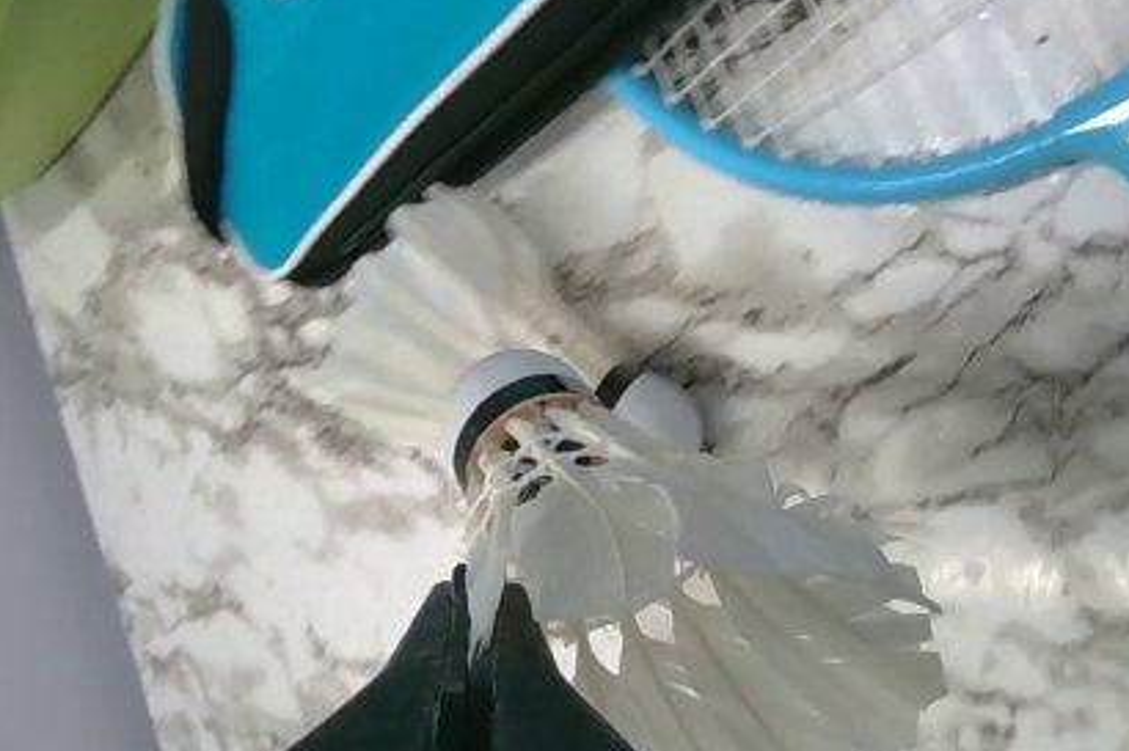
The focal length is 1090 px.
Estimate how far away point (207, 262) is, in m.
0.422
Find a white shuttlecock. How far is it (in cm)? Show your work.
Location: (775, 664)
Edge pixels: (465, 494), (916, 724)
Apparent span = √((916 − 465)² + (724 − 494)²) = 506 px
Physical span ≈ 7.7 cm
Distance from the camera = focal length × physical span ÷ apparent span = 1090 × 7.7 ÷ 506 = 16.6 cm
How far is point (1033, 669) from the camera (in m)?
0.204
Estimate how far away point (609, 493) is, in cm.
15.0
